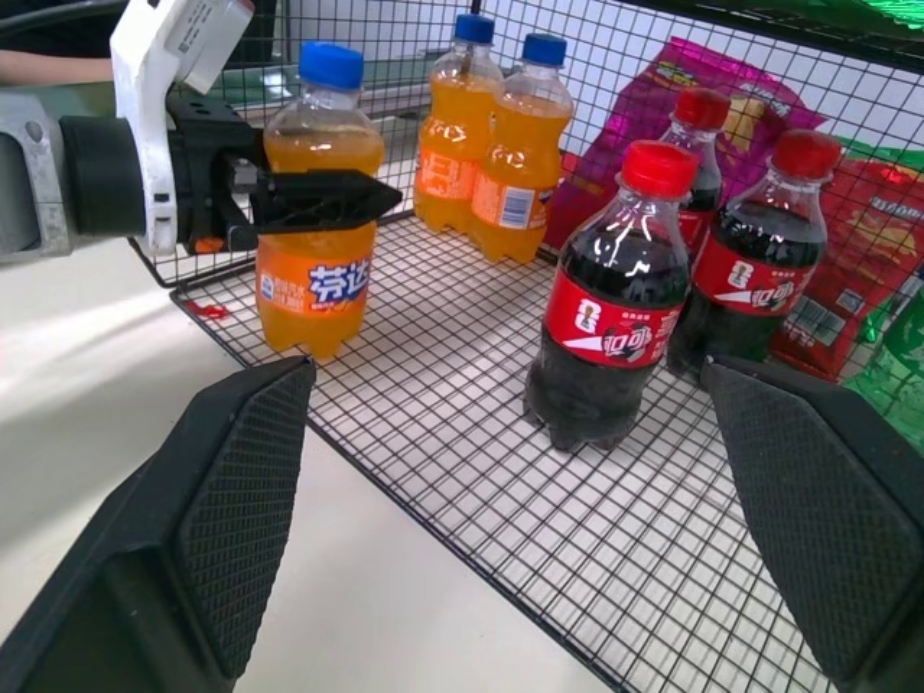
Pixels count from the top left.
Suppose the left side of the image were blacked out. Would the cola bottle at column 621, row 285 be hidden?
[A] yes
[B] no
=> [B] no
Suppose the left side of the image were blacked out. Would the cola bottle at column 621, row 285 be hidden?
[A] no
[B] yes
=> [A] no
